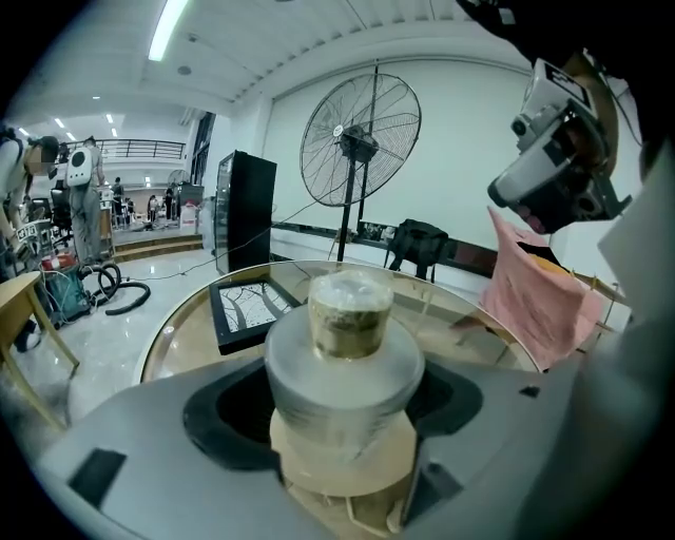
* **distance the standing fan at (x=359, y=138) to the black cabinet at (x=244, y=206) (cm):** 96.8
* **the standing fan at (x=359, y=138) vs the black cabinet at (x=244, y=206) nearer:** standing fan
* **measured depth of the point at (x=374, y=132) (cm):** 69.1
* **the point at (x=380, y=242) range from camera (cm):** 157.3
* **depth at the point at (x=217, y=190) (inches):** 44.7
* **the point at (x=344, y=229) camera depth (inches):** 36.9
